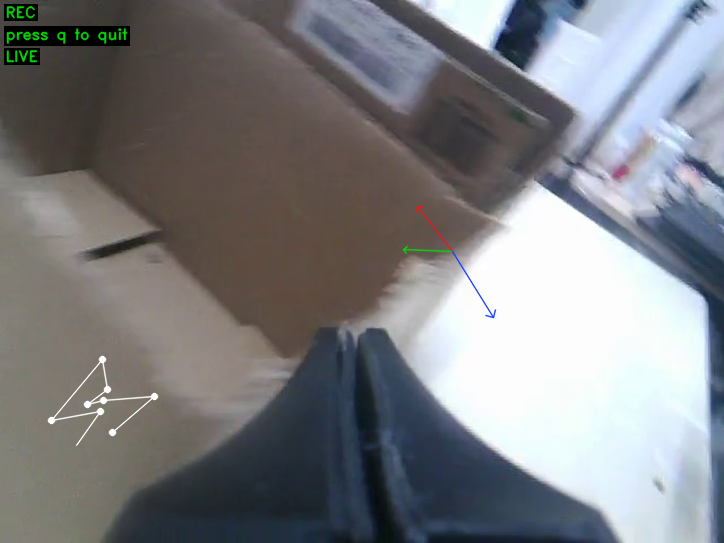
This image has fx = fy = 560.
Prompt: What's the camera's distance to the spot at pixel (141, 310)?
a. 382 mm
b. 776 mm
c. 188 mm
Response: a.

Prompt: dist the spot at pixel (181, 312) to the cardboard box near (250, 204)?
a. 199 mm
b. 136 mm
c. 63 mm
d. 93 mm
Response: d.

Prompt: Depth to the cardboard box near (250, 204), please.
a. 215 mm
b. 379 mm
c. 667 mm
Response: b.

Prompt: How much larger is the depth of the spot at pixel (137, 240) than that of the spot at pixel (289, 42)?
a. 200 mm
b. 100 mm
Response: b.

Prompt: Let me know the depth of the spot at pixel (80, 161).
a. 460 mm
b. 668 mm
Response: a.

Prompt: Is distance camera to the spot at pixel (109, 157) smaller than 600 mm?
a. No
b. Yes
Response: b.

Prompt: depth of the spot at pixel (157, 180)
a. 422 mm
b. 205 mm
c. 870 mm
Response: a.

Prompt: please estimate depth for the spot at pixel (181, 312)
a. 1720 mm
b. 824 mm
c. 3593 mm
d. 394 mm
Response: d.

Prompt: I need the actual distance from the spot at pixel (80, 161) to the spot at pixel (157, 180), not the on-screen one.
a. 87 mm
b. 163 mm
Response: a.

